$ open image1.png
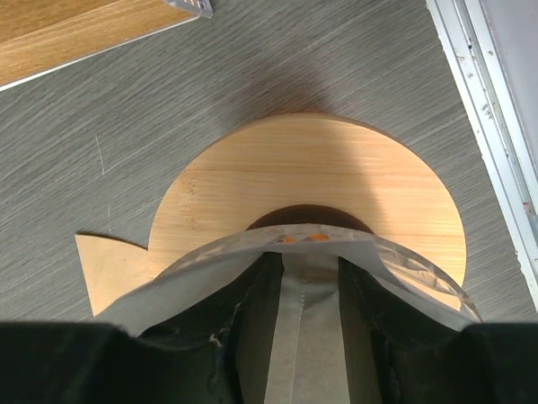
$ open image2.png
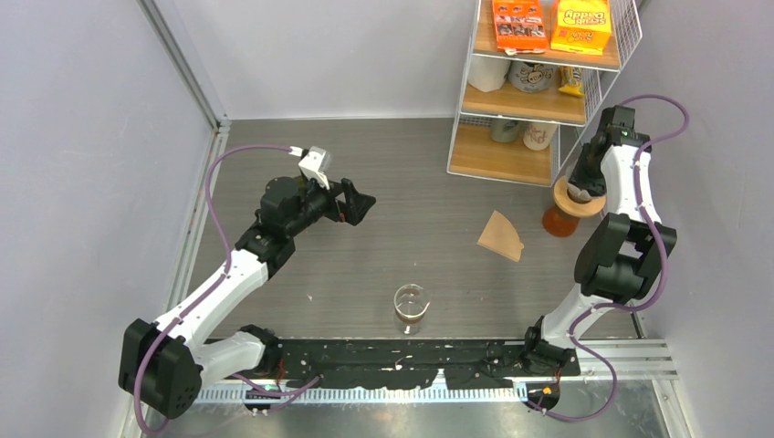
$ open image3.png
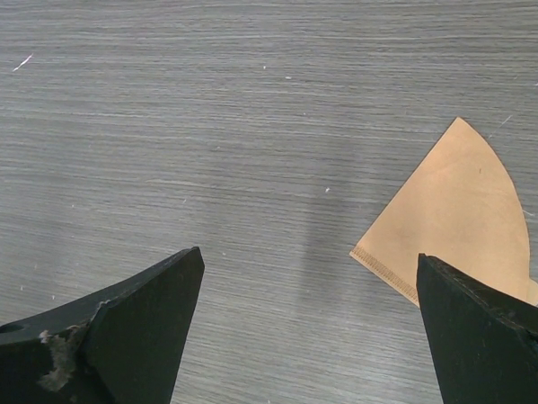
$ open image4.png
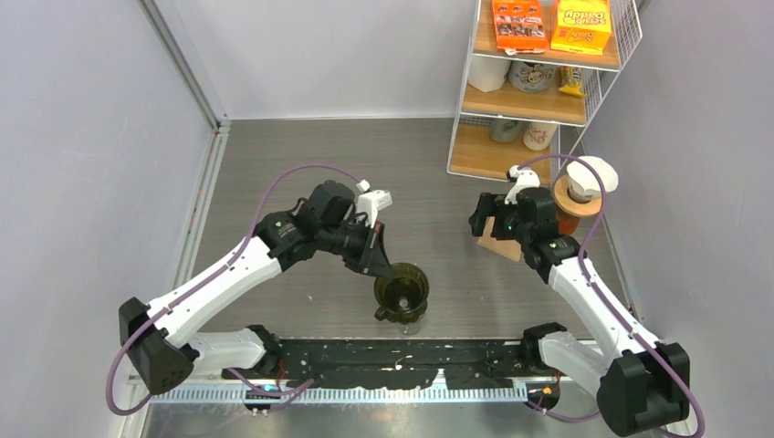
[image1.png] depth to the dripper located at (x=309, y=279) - 13.7cm
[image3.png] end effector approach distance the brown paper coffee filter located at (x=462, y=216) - 8.2cm
